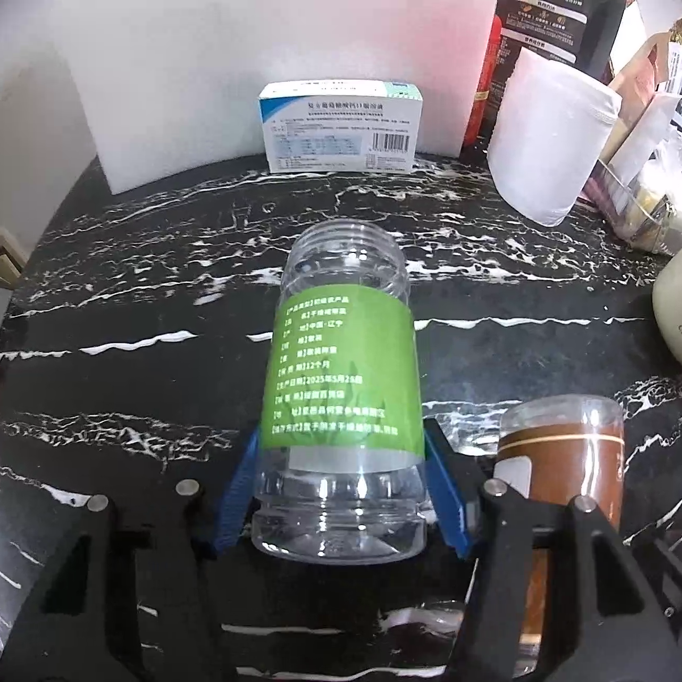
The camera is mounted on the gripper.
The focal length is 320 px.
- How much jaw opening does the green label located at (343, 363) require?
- 52 mm.
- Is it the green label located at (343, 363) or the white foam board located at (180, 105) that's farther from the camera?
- The white foam board.
